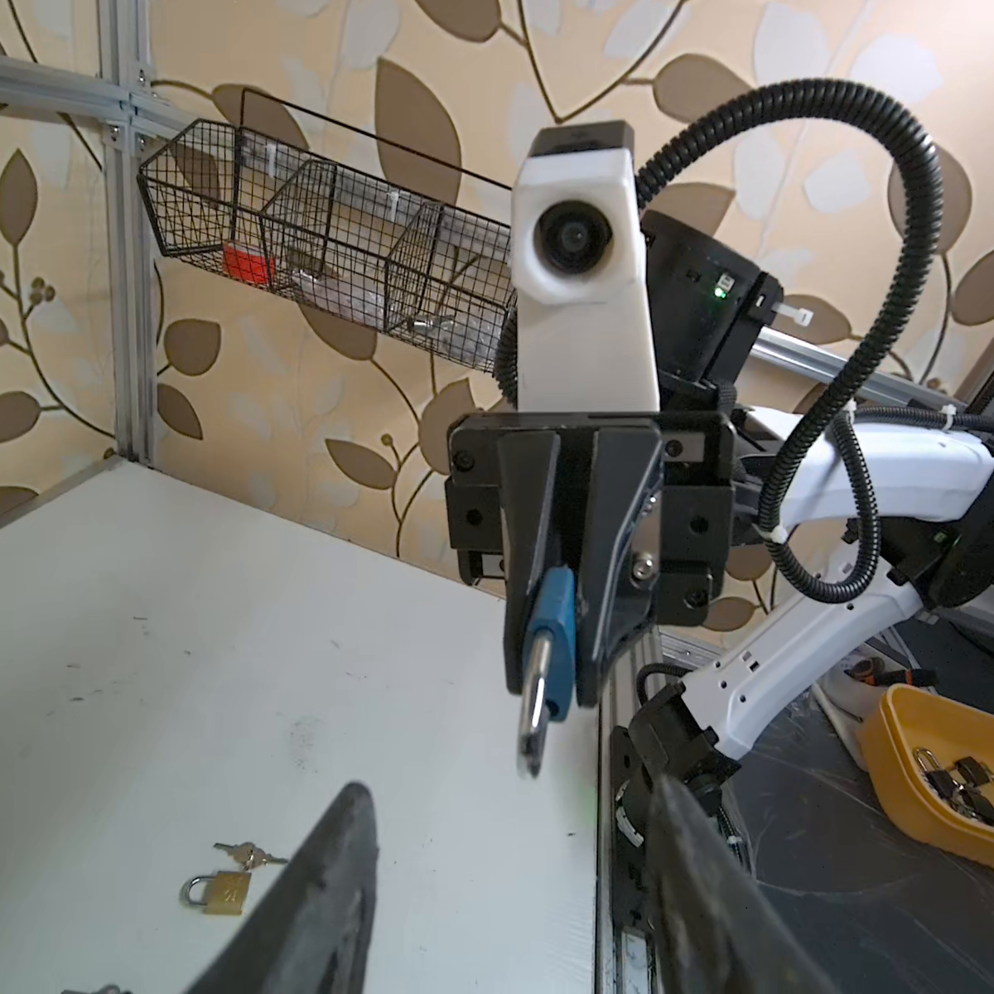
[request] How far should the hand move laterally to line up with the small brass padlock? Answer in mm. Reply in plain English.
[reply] 211 mm left, approximately.
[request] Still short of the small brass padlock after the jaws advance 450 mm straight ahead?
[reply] no
